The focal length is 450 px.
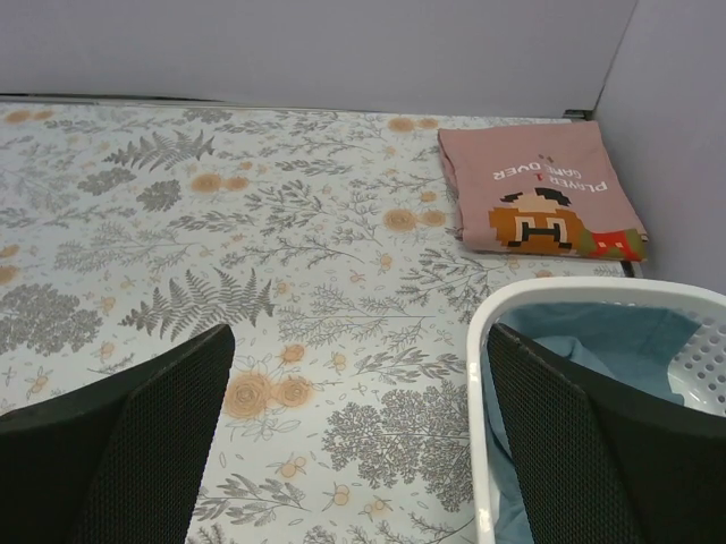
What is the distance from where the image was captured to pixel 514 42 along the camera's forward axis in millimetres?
617

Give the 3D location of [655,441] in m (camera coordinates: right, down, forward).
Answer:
(0.042, 0.024, 0.063)

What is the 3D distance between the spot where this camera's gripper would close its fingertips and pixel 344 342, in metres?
0.284

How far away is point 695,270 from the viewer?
431 mm

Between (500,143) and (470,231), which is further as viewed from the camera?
(500,143)

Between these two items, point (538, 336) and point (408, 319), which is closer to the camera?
point (538, 336)

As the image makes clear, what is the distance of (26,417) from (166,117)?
720 mm

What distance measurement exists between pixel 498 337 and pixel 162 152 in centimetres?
62.4

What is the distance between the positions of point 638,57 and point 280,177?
0.481 meters

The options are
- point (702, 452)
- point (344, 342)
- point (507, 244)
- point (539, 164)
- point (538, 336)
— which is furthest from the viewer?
point (539, 164)

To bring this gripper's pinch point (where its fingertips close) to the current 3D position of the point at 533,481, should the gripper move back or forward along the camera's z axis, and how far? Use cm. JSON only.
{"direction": "back", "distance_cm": 4.1}

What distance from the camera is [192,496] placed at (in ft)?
0.373

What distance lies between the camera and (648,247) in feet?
1.672

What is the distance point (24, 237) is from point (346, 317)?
16.13 inches

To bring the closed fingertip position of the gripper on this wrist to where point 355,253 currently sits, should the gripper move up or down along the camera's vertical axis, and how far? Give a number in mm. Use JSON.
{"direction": "up", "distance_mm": 46}

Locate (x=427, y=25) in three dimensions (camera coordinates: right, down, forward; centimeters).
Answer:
(8.8, -35.0, 61.4)

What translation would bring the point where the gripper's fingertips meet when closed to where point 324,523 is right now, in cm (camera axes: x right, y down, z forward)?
(-2.7, 16.6, 18.3)

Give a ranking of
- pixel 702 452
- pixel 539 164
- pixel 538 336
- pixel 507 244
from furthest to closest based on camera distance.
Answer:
pixel 539 164 → pixel 507 244 → pixel 538 336 → pixel 702 452

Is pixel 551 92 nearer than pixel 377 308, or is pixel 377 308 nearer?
pixel 377 308

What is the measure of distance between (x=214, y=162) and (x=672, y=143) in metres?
0.557

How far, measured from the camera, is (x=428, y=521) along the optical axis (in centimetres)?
33.1

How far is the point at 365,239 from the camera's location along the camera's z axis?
51.5 centimetres

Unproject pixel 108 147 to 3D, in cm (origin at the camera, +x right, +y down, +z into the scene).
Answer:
(-37.1, -18.8, 64.2)

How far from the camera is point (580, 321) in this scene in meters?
0.373

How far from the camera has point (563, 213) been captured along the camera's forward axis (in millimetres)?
483

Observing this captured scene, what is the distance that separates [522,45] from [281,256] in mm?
451

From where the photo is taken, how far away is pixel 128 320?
0.451m
